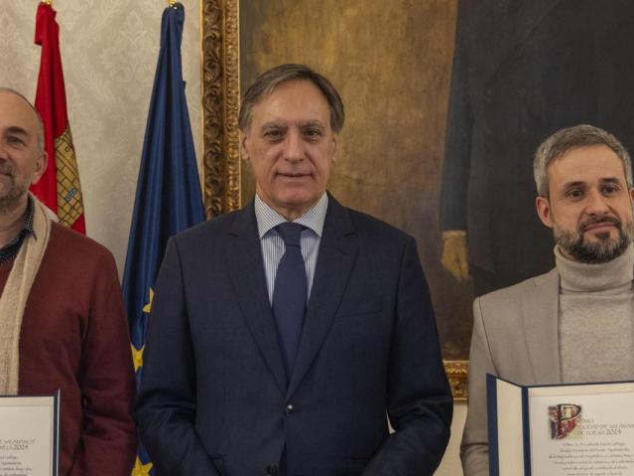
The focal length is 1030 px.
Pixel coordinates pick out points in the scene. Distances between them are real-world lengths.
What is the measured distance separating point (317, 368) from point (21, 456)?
30.1 inches

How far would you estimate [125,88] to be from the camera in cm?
428

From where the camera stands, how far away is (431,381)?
2.72 metres

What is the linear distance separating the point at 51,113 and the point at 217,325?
1.63m

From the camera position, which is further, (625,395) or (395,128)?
(395,128)

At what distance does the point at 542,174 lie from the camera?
2.85 meters

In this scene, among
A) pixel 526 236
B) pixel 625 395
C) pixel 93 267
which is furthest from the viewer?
pixel 526 236

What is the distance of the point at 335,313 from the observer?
2686 millimetres

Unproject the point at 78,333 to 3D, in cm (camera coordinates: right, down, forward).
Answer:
(-67, 27, 286)

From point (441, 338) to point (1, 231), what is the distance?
179 cm

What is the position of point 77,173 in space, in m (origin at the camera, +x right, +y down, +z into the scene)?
(-0.93, -0.25, 3.97)

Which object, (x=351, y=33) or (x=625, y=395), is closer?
(x=625, y=395)

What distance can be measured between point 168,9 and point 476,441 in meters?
2.08

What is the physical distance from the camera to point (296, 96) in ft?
9.13

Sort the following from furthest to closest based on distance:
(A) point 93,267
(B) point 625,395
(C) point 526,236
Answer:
1. (C) point 526,236
2. (A) point 93,267
3. (B) point 625,395

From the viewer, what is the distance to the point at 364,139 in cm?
411

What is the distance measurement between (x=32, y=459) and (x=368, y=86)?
2.18 meters

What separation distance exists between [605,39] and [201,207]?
167cm

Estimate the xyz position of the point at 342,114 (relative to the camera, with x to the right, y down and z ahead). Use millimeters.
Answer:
(72, -346, 2904)

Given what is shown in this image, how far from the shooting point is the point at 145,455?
3694 mm

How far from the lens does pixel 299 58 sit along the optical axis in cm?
416

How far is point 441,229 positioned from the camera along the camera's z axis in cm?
404

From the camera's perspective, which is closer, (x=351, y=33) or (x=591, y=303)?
(x=591, y=303)
